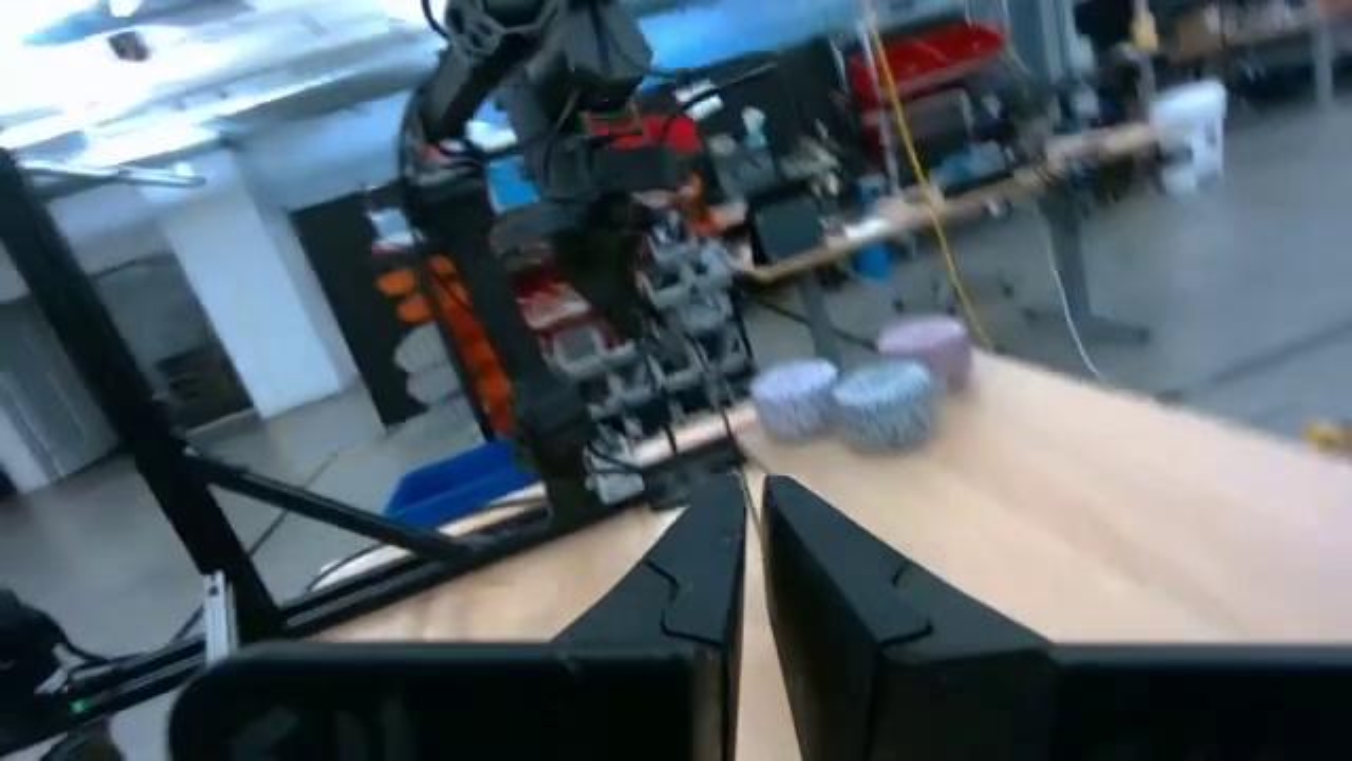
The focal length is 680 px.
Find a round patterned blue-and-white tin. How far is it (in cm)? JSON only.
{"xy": [884, 394], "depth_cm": 40.5}
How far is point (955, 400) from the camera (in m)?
0.45
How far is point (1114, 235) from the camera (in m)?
4.00
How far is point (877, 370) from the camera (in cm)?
44.0
